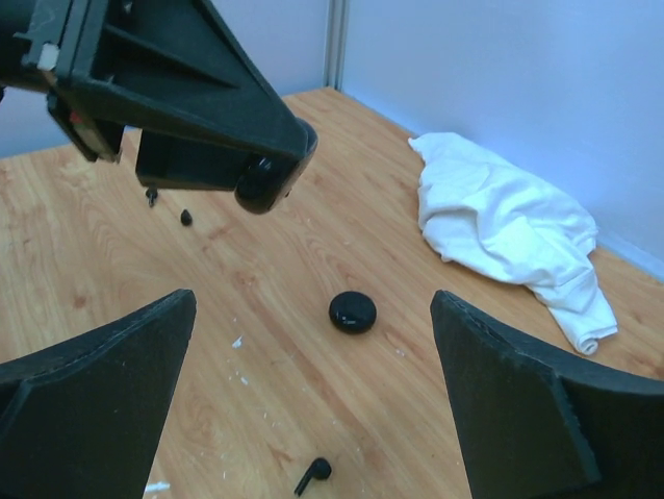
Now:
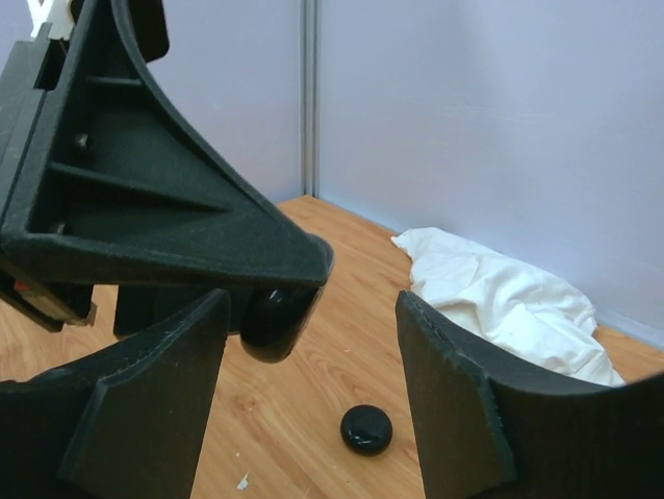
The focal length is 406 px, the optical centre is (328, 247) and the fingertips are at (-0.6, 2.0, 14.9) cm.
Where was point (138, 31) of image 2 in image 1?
out of view
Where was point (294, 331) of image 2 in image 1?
[275, 189]
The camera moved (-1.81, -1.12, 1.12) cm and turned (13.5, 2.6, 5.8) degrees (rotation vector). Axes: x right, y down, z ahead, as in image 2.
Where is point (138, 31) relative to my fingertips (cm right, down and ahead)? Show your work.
Match in image 1: out of view, so can't triangulate
Depth ~ 19.1 cm
Right of the camera ~ -9.1 cm
Down from the camera ~ -10.3 cm
From the fingertips = (right, down, depth) - fingertips = (-9.1, -10.3, 19.1) - (-0.6, 2.0, 14.9) = (-8.5, -12.3, 4.2) cm
Between the fingers? no
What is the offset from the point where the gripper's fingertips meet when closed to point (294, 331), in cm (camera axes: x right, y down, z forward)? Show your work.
Match in image 1: (275, 189)
Lens distortion: small
With the camera's turn undone = (275, 189) rotated by (-13.5, -2.6, -5.8) degrees = (256, 292)
Parallax in y = 292 - 331 = -39 px
Pixels from centre = 292 - 247 = 45 px
Depth = (focal length * move down - pixels from centre * move ahead) / parallax = (406 * (-1.12) - 45 * 1.12) / (-39) = (-454.72 - 50.4) / (-39) = -505.12 / (-39) = 13.0 cm
Right of the camera = (x - centre x) * depth / focal length = (294 - 328) * 13.0 / 406 = -1.1 cm
Down from the camera = (y - centre y) * depth / focal length = (331 - 247) * 13.0 / 406 = 2.7 cm
From the fingertips = (right, down, depth) - fingertips = (-1.1, 2.7, 13.0) - (-0.6, 2.0, 14.9) = (-0.5, 0.7, -1.9) cm
Between the fingers? maybe
